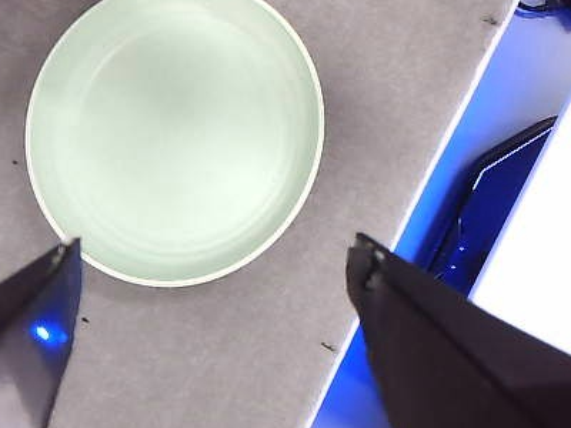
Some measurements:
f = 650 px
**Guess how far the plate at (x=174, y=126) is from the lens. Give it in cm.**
43.3 cm

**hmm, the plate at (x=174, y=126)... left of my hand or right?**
left

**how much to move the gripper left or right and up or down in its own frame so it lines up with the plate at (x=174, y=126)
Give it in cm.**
2.8 cm left / 8.0 cm down

